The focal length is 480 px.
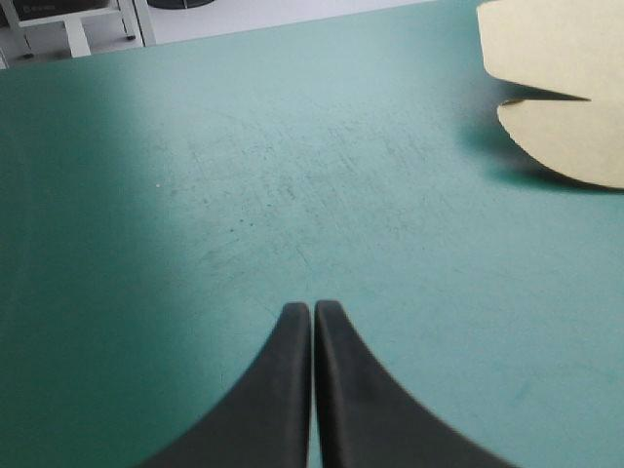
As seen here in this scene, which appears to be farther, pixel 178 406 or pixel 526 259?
pixel 526 259

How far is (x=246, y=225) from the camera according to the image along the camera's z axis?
0.408m

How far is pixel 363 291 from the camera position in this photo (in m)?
0.350

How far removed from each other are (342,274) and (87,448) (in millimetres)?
194

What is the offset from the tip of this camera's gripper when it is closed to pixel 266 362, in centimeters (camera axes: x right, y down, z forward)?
(-0.9, -0.4, -3.3)

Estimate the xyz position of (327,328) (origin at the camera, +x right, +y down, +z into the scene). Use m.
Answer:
(0.004, 0.024, 0.100)

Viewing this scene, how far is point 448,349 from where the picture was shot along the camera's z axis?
311mm

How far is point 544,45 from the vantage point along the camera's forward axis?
1.609 ft

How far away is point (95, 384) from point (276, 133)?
12.22 inches

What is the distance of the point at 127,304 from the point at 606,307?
1.094 feet

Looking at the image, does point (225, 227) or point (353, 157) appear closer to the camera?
point (225, 227)

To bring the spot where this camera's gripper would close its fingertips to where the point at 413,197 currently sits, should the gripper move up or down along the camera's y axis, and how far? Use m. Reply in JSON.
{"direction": "up", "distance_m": 0.043}

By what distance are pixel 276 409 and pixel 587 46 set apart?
527mm

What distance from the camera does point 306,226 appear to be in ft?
1.329

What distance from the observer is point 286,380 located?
8.1 cm

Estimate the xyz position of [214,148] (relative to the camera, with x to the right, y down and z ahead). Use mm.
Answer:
(-98, -64, 504)

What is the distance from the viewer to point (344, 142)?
0.505 m

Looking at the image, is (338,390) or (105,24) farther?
(105,24)

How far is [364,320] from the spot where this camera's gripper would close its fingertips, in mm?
218

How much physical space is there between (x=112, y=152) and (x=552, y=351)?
1.418 ft

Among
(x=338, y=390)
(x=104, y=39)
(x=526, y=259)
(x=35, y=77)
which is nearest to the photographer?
(x=338, y=390)

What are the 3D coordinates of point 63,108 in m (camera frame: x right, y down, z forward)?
(-0.290, -0.120, 0.578)

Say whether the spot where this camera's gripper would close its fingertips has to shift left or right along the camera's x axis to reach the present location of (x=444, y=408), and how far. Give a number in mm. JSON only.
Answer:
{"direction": "right", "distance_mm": 77}

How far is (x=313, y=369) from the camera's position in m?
0.106

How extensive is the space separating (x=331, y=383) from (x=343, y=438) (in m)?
0.016

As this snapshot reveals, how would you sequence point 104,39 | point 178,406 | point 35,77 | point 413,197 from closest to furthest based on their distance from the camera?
point 178,406 → point 413,197 → point 35,77 → point 104,39

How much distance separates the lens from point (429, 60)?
654 mm
